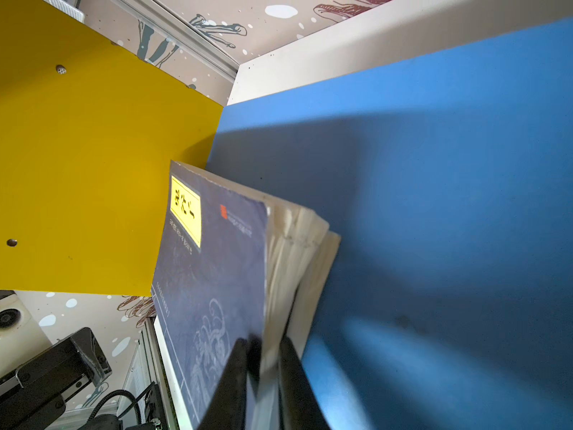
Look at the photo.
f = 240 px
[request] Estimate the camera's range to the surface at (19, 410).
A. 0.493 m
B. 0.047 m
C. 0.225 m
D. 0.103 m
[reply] C
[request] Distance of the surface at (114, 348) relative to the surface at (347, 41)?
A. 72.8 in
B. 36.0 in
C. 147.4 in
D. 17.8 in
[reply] B
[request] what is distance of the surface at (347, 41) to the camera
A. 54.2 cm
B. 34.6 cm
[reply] B
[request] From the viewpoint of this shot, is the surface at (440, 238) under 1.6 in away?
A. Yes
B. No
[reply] B
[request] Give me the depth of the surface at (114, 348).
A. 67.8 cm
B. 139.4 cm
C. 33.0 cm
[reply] A
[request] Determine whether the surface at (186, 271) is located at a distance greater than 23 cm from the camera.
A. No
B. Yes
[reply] A
